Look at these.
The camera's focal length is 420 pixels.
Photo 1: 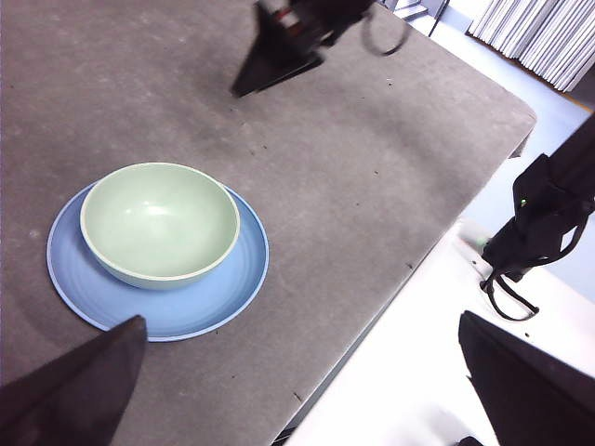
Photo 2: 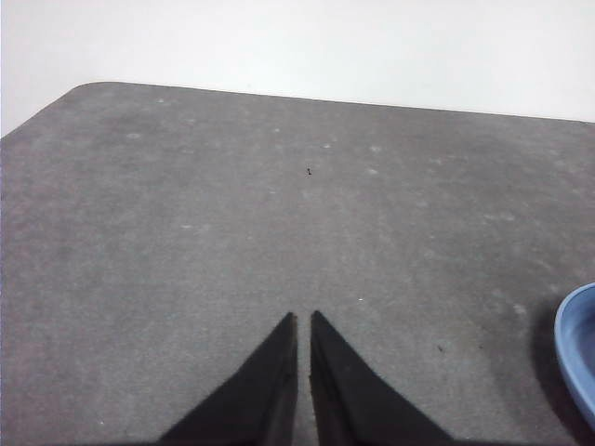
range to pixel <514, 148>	62 cm
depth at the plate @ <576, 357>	28 cm
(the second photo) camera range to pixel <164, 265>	32 cm
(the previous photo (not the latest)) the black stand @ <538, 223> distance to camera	48 cm
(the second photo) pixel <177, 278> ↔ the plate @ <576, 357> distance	28 cm
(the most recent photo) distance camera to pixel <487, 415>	24 cm
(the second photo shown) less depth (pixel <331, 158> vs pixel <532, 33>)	pixel <331, 158>
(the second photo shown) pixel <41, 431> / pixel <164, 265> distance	14 cm
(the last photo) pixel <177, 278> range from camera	31 cm
